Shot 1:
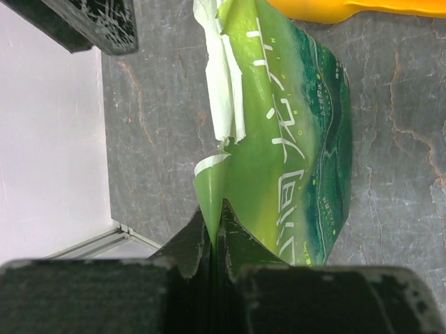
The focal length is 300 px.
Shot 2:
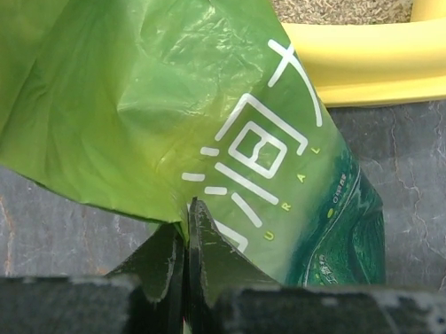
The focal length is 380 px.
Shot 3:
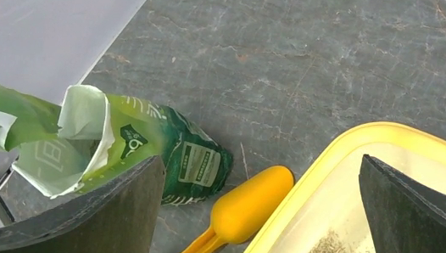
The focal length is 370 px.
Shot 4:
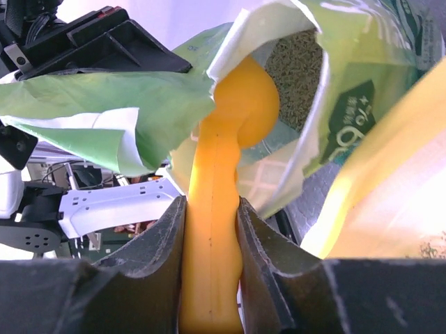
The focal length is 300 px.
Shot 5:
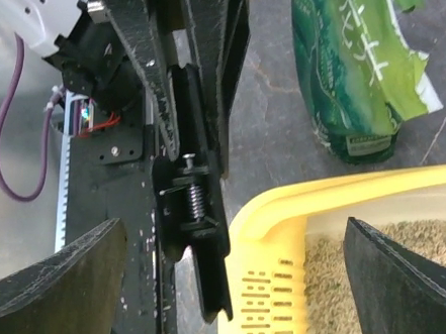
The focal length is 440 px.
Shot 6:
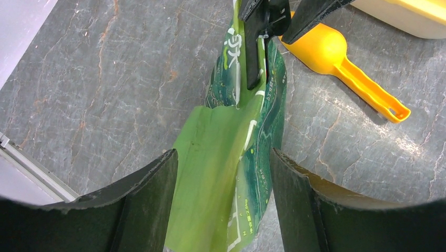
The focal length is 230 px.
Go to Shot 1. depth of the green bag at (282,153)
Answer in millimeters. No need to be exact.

roughly 179 mm

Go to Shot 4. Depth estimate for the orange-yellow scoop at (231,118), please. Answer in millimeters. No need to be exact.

roughly 159 mm

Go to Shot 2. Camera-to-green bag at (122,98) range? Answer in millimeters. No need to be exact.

roughly 135 mm

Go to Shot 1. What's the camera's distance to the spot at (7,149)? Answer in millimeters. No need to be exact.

roughly 512 mm

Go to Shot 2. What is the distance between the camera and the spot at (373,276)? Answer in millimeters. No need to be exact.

roughly 230 mm

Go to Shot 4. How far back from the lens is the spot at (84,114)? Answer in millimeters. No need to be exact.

roughly 147 mm

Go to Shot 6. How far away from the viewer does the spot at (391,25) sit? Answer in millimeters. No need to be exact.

roughly 328 mm

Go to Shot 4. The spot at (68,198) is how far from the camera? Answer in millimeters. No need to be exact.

roughly 466 mm

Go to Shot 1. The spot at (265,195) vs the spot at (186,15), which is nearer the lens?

the spot at (265,195)

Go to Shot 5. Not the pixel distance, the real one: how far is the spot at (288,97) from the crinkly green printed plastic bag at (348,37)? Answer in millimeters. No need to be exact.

roughly 191 mm

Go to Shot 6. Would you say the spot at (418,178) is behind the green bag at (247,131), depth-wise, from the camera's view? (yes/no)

yes

